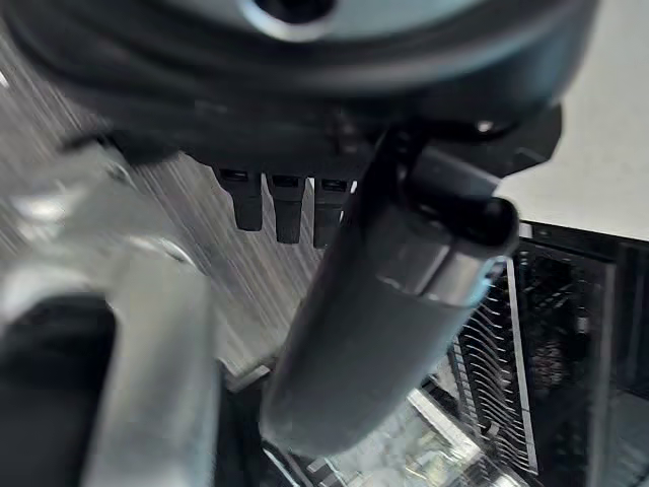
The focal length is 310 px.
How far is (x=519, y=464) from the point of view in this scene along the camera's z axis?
55.9cm

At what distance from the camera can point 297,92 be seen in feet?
0.159

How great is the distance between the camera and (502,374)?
469mm

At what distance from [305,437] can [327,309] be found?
0.040m

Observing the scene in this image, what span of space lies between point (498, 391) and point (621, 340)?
27.5 centimetres

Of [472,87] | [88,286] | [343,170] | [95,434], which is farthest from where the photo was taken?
[88,286]

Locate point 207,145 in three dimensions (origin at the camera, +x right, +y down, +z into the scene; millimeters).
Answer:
(-27, -23, 63)

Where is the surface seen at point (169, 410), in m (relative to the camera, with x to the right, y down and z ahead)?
(-0.101, 0.093, 0.184)

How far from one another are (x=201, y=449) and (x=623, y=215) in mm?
310

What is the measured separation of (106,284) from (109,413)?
0.304ft

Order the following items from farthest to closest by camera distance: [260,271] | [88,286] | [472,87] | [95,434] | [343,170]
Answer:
[260,271] → [88,286] → [95,434] → [343,170] → [472,87]

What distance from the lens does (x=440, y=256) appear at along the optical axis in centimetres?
5.1

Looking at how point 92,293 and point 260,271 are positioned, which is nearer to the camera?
point 92,293

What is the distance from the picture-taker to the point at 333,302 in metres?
0.065

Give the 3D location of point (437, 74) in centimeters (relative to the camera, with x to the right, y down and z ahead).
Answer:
(1.4, -2.6, 4.5)

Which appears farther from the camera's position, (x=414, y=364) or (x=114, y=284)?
(x=114, y=284)

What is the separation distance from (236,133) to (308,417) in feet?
0.223

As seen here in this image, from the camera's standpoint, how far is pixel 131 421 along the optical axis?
173mm

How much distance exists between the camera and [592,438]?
365 millimetres

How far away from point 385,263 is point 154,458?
19.0 cm

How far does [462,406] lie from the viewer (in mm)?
671

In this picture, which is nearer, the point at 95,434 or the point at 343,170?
the point at 343,170

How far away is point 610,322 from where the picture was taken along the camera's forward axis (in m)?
0.270
